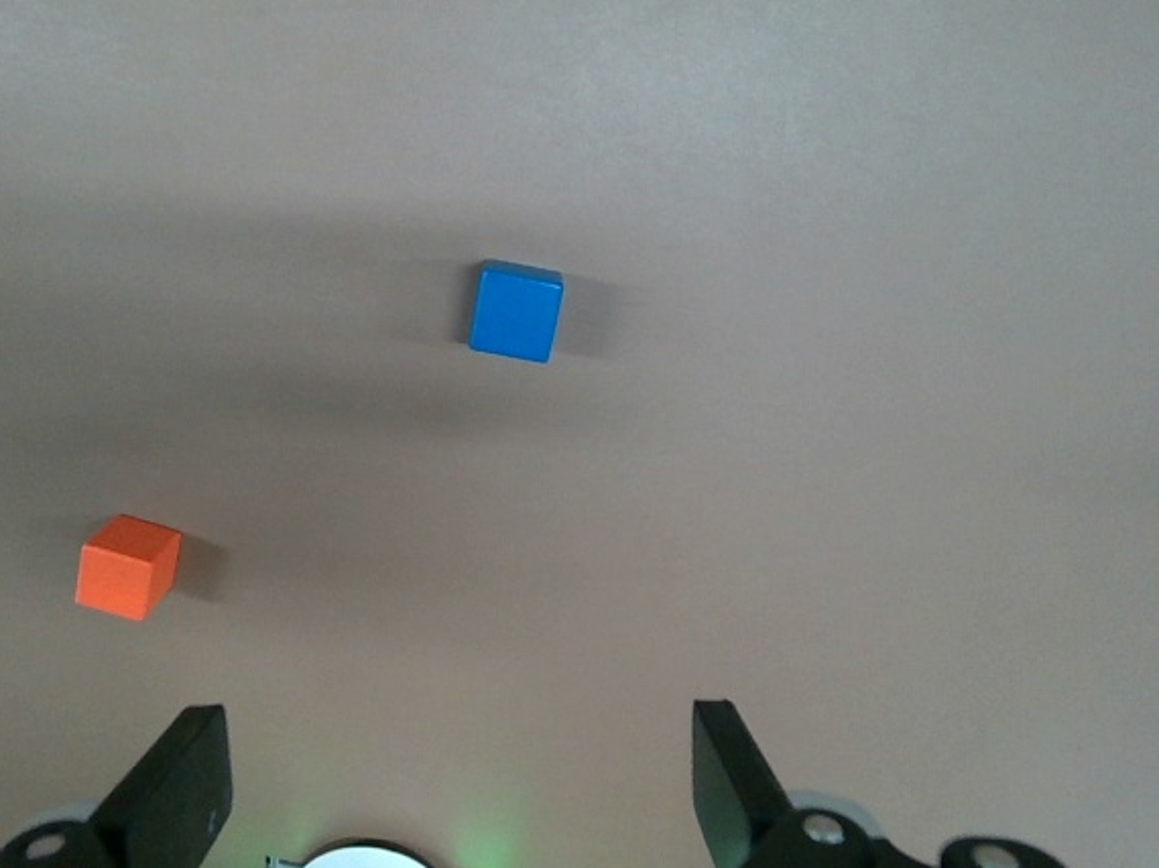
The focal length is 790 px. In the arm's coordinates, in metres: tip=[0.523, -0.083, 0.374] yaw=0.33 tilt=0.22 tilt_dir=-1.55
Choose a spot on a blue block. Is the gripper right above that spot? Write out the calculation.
Blue block: at (517, 312)
Spot straight below the gripper: (527, 349)
Gap right in the picture ≈ -0.006 m
Gap up in the picture ≈ 0.023 m
Picture right, in the arm's axes = (cos(yaw), sin(yaw)) = (cos(0.33), sin(0.33)) = (0.946, 0.324)
Picture up, in the arm's axes = (-sin(yaw), cos(yaw)) = (-0.324, 0.946)
Move = gap right × picture right + gap up × picture up = -0.006 × (0.946, 0.324) + 0.023 × (-0.324, 0.946) = (-0.013, 0.020) m
Goal = tip + move = (0.523, -0.083) + (-0.013, 0.020) = (0.510, -0.063) m
Length of the move = √((-0.013)² + 0.020²) = 0.024 m
Lined up (within 0.02 m)? 0.024 ≥ 0.02, so no
